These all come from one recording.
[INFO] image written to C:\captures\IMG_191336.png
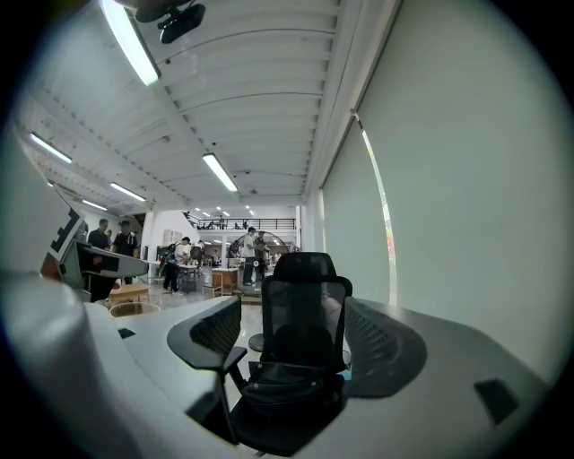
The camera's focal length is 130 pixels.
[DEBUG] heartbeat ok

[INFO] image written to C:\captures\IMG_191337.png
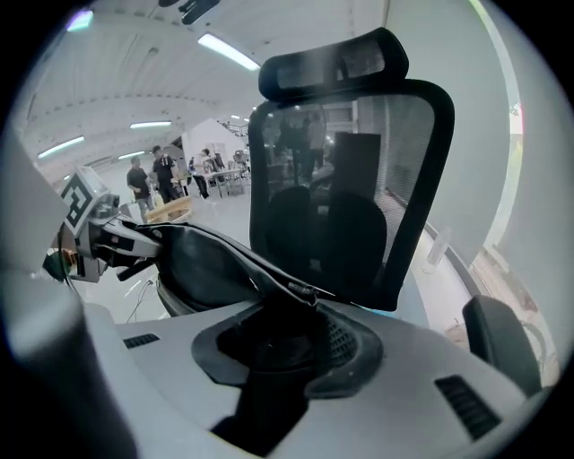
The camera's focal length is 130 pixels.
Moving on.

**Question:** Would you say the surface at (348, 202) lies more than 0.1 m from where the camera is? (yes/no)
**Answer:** Yes

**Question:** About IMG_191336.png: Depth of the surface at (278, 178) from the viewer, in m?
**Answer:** Approximately 3.15 m

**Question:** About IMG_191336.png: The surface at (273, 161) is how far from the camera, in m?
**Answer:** Approximately 2.54 m

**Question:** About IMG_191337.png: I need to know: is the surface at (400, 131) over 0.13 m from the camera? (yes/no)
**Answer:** Yes

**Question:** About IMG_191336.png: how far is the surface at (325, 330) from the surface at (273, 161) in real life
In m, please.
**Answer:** Approximately 2.76 m

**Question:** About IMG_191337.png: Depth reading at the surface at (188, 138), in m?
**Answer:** Approximately 4.04 m

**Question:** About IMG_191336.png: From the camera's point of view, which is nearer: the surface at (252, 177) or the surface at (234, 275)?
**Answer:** The surface at (252, 177)

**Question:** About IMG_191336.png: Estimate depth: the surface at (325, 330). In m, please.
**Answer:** Approximately 0.64 m

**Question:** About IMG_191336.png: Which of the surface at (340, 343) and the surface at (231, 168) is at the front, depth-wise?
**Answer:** The surface at (340, 343)

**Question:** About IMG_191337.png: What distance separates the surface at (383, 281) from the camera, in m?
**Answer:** Approximately 0.27 m

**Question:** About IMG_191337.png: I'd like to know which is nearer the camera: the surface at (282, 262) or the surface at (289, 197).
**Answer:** The surface at (289, 197)

